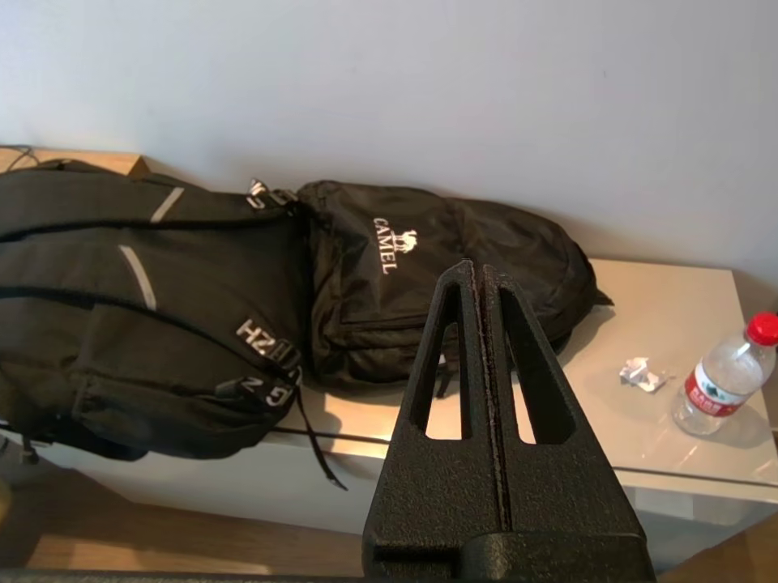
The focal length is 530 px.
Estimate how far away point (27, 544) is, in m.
1.144
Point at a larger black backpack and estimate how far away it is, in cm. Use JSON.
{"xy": [114, 286], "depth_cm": 52.9}
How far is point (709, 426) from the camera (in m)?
0.620
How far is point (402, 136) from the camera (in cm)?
70.7
